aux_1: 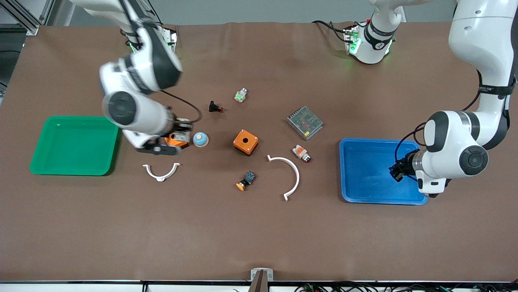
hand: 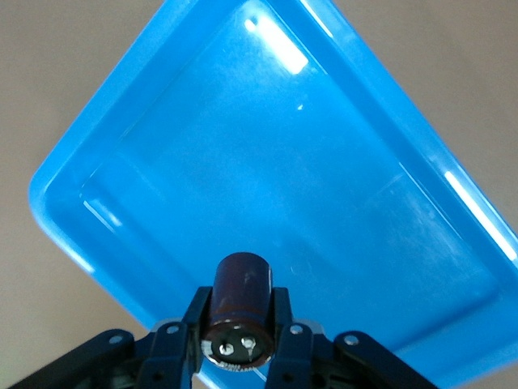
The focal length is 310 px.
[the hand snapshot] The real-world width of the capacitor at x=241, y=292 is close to 0.026 meters.
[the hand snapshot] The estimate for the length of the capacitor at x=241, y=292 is 0.050 meters.
